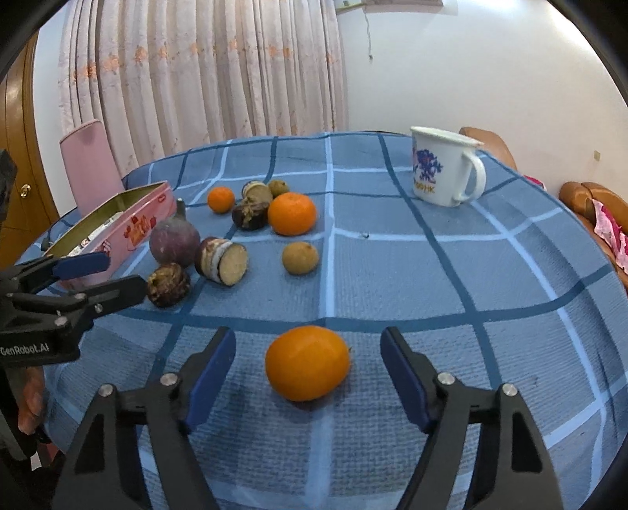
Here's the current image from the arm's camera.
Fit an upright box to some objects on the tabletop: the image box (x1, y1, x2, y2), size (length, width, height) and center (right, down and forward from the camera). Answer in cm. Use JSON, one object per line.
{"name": "orange fruit", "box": [265, 325, 351, 402], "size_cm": [3.7, 2.9, 3.0], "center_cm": [-0.2, 5.5, 10.4]}

